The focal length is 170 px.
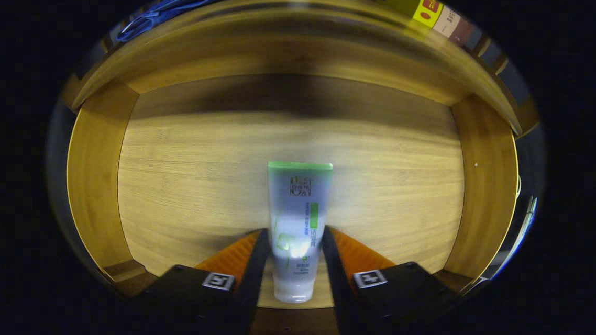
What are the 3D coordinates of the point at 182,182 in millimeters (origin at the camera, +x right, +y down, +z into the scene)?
(-116, 18, 144)

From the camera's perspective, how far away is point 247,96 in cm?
14.5

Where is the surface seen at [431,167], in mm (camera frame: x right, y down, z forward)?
(150, 0, 150)

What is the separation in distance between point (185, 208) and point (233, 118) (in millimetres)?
115

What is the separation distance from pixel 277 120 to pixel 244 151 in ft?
0.14

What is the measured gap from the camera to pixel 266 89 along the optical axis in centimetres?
14.6

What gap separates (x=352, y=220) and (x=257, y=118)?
0.14 meters

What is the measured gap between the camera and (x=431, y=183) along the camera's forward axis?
0.496 ft

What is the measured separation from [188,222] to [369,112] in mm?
224

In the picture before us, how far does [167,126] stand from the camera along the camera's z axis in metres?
0.14

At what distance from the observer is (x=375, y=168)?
14.9cm

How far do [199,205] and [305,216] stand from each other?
104mm

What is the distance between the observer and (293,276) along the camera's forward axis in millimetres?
123

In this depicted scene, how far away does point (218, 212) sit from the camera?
0.14 m

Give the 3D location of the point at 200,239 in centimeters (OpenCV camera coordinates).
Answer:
(-10.3, 8.8, 14.5)

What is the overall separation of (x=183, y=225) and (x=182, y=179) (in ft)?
0.19

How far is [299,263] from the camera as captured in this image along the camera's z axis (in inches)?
4.83

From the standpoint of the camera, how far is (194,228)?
145mm
